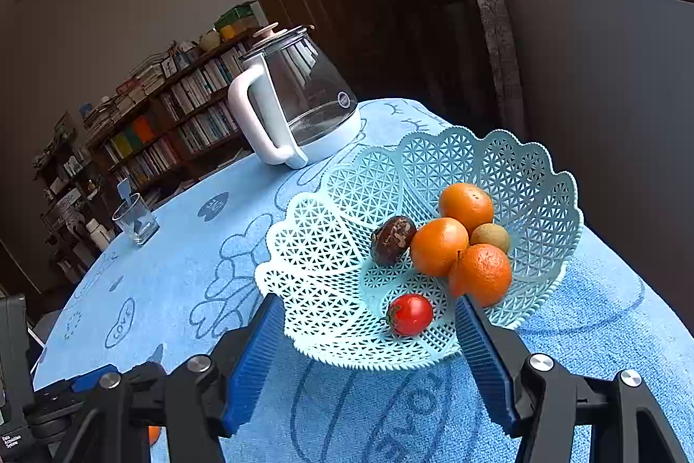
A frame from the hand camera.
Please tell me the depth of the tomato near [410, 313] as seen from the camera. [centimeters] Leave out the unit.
18.0
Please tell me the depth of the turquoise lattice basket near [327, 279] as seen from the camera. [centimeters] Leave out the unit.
24.4
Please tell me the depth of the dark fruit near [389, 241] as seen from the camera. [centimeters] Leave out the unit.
22.5
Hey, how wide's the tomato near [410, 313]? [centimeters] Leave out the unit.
2.7
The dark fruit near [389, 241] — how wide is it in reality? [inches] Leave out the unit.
1.0
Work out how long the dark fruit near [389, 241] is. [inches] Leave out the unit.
1.5
